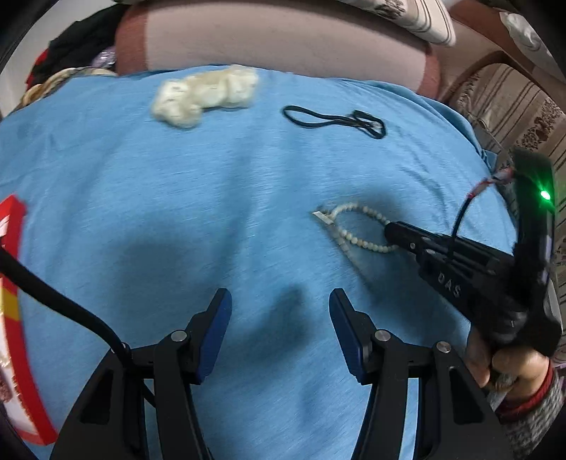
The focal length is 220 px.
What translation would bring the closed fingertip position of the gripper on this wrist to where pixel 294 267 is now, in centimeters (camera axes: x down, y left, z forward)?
(-1.3, -1.0, 2.4)

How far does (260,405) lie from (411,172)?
28.4 cm

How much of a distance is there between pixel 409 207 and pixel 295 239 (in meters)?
0.141

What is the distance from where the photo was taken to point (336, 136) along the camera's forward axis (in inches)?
9.00

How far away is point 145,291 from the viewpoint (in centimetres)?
12.6

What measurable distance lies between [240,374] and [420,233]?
170mm

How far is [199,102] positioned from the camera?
0.618ft

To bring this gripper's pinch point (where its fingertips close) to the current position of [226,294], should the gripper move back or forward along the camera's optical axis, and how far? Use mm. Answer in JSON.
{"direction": "back", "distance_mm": 19}

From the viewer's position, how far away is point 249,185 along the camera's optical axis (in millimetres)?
173

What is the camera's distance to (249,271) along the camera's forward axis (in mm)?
145

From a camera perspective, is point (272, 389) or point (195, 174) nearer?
point (272, 389)

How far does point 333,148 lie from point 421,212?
12.2 centimetres

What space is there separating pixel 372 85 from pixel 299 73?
163mm

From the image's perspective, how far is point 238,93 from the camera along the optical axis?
20.4 centimetres

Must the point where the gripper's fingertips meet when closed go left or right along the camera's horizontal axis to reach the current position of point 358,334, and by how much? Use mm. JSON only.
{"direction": "right", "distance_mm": 31}

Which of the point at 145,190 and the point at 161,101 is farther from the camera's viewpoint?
the point at 161,101

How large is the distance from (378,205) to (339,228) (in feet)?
0.185

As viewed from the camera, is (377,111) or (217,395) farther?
(377,111)

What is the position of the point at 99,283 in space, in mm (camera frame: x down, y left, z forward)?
(35, 137, 118)

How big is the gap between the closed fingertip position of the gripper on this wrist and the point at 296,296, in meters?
0.020

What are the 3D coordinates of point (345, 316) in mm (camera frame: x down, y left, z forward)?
(36, -29, 91)

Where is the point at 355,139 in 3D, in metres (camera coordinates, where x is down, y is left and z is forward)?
(-0.118, -0.090, 0.235)

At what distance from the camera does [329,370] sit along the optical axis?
127 mm

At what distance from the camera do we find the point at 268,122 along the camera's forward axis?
0.214m

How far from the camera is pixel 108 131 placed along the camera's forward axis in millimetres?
178

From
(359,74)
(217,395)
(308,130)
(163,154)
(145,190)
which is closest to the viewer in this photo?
(217,395)

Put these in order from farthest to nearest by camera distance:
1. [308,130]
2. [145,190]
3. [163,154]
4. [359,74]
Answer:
[359,74] → [308,130] → [163,154] → [145,190]
